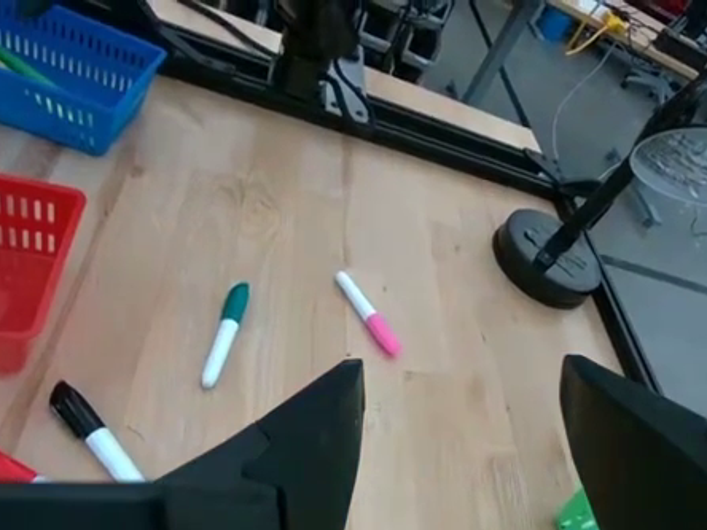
Which way, right or left, should the view swing so the shot moves off the black cap located at (67, 403) and onto the teal cap located at (238, 296)?

right

To tap the black cap located at (67, 403) on the edge farthest from the gripper, which edge should the gripper aim for, left or right as seen by the camera?

left

Zoomed in at the bottom of this image and scrolling up, which of the teal cap located at (238, 296) or the black cap located at (67, 403) comes into view first?

the black cap

